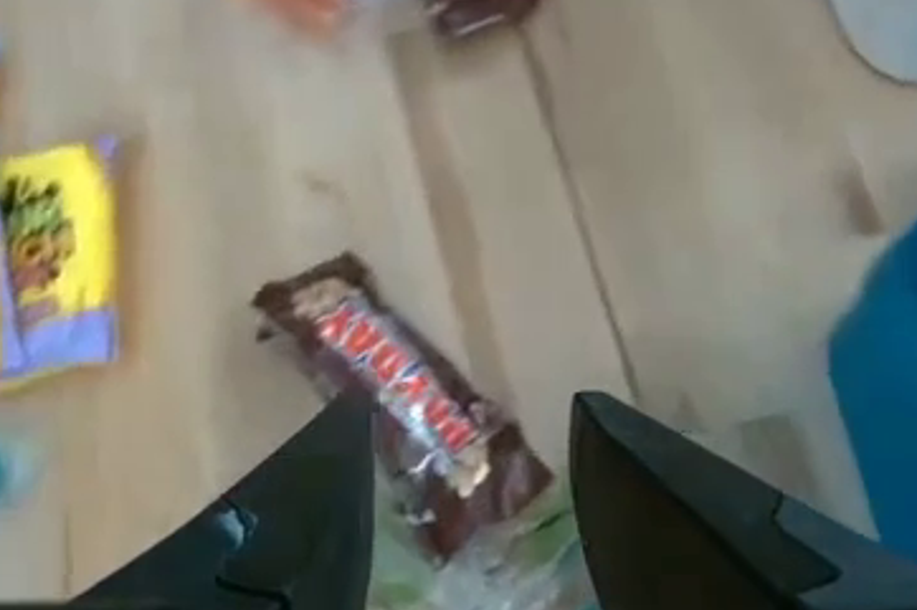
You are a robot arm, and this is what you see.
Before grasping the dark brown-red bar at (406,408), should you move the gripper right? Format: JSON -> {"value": false}
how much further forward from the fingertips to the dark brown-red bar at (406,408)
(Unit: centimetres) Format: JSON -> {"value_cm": 10.6}
